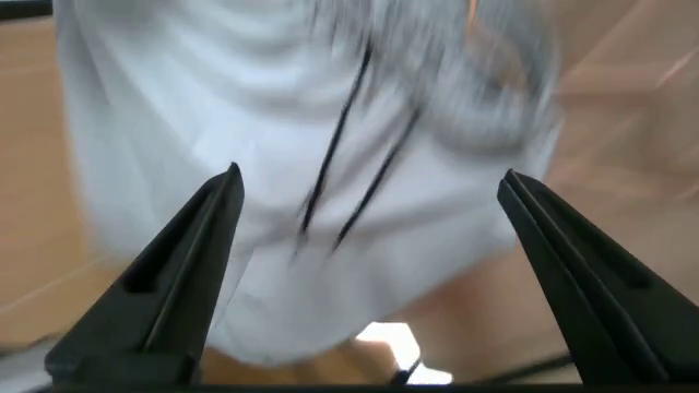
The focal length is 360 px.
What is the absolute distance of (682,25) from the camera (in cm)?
41.8

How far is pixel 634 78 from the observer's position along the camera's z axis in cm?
47.5
